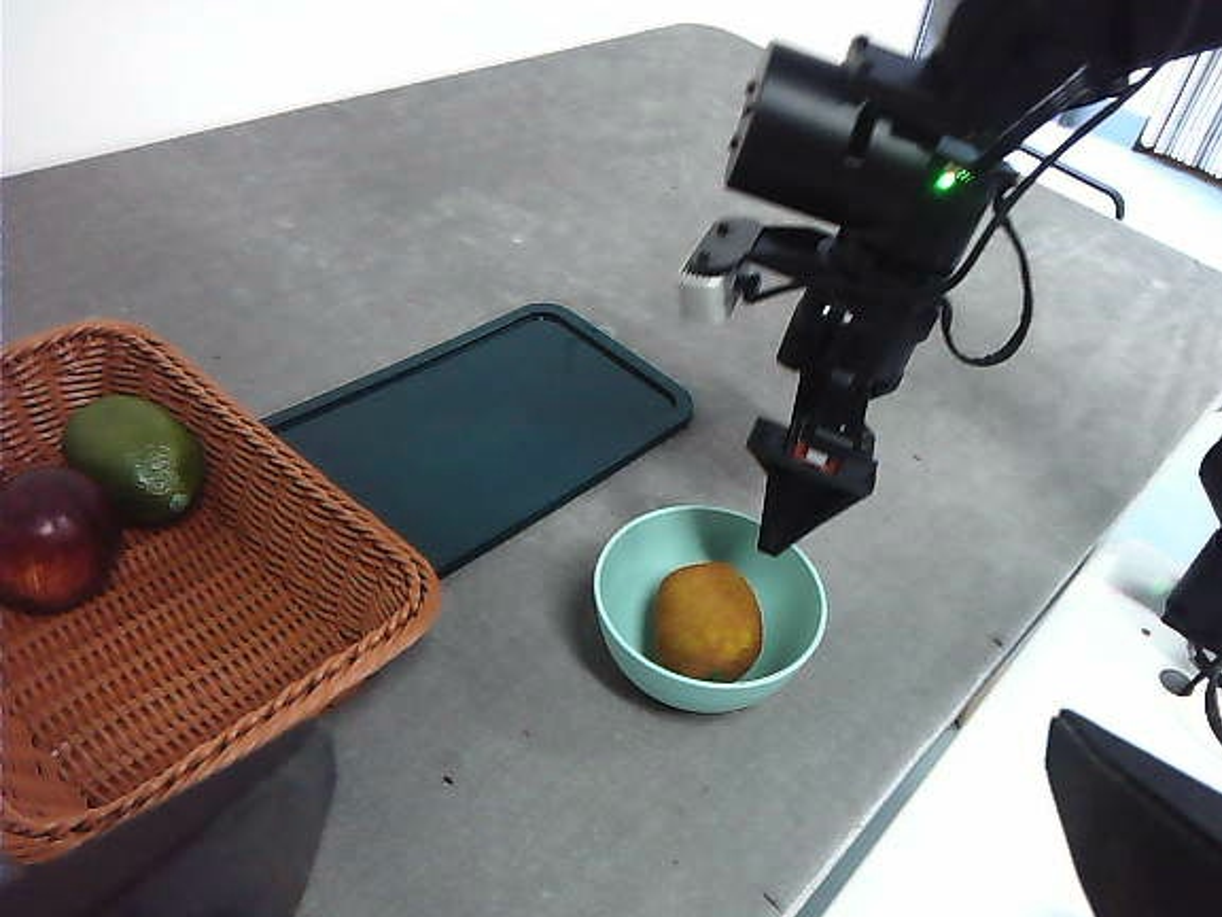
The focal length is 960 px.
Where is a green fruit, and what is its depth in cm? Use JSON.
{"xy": [130, 457], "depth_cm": 48.1}
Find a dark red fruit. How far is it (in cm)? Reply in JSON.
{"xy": [49, 533], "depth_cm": 43.8}
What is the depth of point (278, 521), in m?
0.497
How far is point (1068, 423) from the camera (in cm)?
74.4
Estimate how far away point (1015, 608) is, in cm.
59.3
